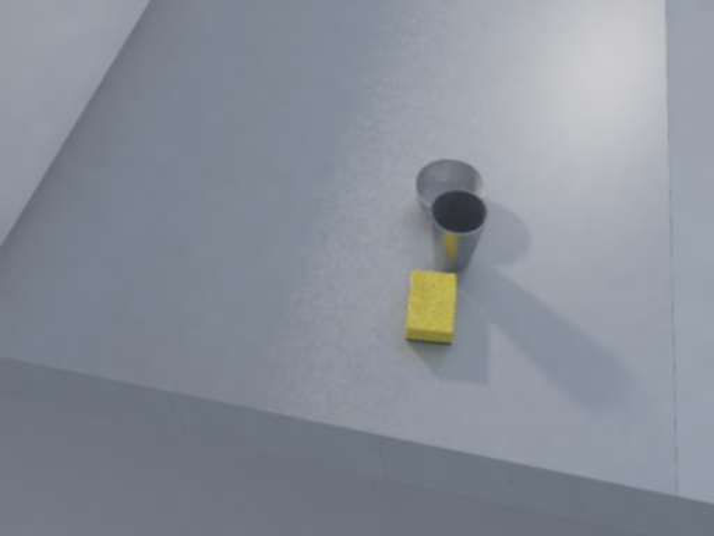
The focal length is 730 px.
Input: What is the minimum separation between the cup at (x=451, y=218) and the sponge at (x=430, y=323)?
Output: 0.019 metres
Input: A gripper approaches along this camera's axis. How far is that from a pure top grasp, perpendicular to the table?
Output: 34 deg
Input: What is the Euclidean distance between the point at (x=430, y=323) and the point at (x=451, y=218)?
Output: 0.169 metres
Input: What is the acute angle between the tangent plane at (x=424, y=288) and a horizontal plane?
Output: 0 deg
